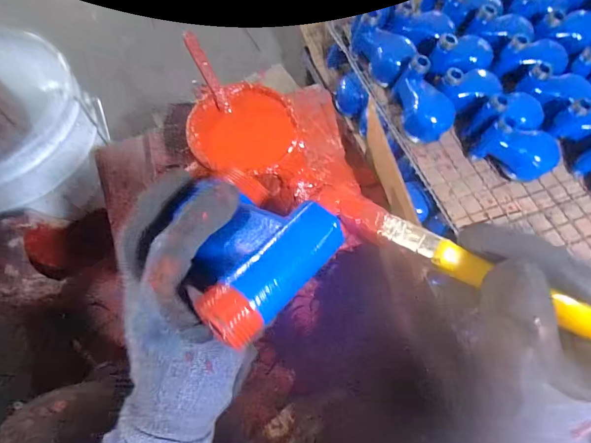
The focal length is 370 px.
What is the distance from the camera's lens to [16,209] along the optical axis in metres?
0.531

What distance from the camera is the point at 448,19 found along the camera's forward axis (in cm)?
73.4

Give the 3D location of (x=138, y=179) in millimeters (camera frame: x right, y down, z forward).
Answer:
(-249, -67, 590)

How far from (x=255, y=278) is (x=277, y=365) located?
0.567 m

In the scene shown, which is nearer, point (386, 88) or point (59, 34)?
point (386, 88)

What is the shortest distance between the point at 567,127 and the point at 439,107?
25.2 cm

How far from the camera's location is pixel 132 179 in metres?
0.584

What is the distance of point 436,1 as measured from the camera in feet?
2.546

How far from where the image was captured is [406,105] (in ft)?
2.209

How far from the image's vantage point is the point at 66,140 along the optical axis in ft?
1.865

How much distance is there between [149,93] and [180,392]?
986 mm

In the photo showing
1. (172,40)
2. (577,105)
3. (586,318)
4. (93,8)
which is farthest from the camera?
(172,40)

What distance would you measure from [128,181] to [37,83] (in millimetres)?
193

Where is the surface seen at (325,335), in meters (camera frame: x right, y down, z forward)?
(0.055, 0.212, 0.695)

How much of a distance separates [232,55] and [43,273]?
708 millimetres

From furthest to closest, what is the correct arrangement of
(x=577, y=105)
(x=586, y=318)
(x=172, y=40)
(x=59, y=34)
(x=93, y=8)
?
1. (x=172, y=40)
2. (x=93, y=8)
3. (x=59, y=34)
4. (x=577, y=105)
5. (x=586, y=318)

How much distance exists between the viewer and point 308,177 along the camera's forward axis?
1.555 ft

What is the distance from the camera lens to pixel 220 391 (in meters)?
0.213

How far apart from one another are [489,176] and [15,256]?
76.6 centimetres

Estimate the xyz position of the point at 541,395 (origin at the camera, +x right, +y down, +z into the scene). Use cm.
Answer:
(10.3, 7.3, 15.6)

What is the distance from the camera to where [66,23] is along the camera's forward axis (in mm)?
833

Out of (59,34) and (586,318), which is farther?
(59,34)

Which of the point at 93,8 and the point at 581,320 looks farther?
the point at 93,8
